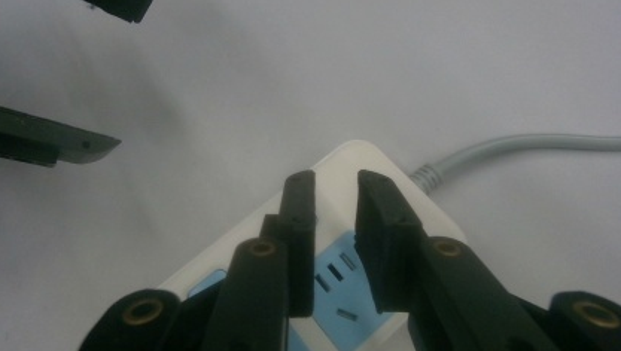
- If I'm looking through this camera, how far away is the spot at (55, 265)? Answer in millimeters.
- 160 millimetres
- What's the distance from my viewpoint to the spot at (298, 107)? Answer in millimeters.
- 191 millimetres
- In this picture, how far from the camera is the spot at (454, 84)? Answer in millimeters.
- 193 millimetres
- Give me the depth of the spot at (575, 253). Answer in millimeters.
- 157 millimetres
